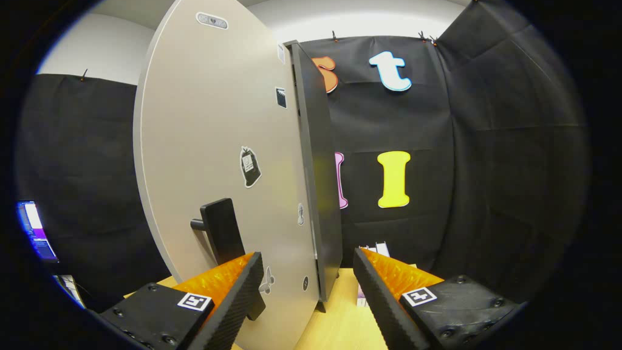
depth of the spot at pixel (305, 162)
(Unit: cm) 43 cm
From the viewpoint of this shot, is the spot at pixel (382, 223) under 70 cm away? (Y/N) N
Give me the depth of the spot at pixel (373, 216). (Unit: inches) 34 in
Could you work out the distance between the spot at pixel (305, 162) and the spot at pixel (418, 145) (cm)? 64 cm
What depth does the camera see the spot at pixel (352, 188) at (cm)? 87 cm
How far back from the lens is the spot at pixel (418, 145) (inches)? 32 in
